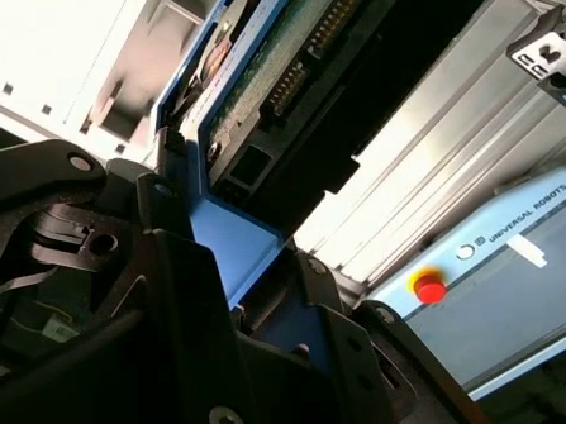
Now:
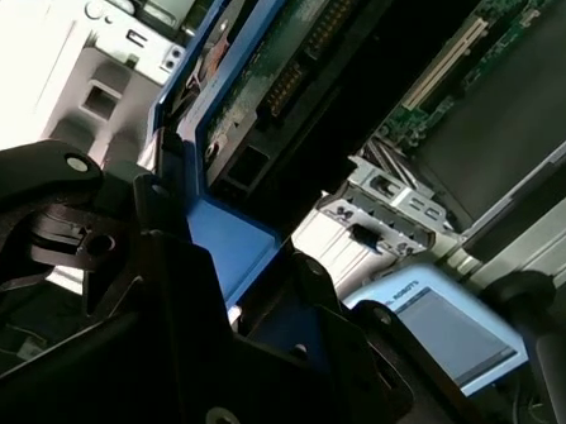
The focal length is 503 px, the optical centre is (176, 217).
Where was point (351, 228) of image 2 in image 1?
[551, 78]
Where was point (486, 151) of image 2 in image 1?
out of view
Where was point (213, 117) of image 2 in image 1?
moved
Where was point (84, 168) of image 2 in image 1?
on the gripper
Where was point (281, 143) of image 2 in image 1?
moved
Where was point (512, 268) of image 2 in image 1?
out of view
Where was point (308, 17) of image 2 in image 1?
moved
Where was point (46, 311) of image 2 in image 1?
[73, 286]
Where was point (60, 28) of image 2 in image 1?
out of view
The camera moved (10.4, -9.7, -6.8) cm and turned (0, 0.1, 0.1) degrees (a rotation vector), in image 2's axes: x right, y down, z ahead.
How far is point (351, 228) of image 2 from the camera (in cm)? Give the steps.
Same point in image 1: (551, 78)
Lens distortion: small
Without the rotation = (551, 78) rotated by (0, -0.1, -0.1) degrees = (549, 78)
Parallax in x = 549 - 351 = 198 px
Pixels from centre = 549 - 176 = 373 px
Depth = (focal length * move right - pixels from centre * move ahead) / parallax = (503 * 10.4 - 373 * (-6.8)) / 198 = (5231.2 - (-2536.4)) / 198 = 7767.6 / 198 = 39.2 cm
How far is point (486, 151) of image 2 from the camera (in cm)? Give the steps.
Same point in image 1: out of view, so can't triangulate
Estimated depth ≈ 36.7 cm
